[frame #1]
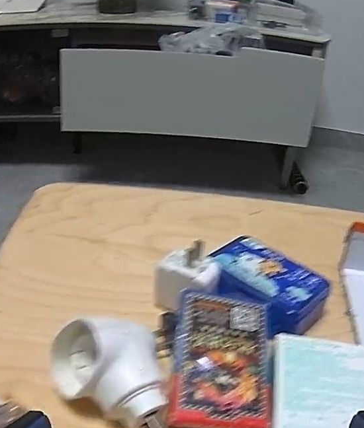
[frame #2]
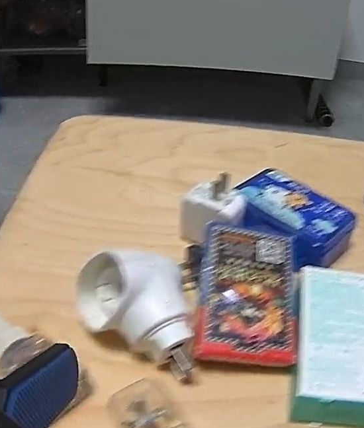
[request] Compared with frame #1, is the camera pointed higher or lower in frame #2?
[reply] lower
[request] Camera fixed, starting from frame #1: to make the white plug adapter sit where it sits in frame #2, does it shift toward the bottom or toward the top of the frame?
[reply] toward the top
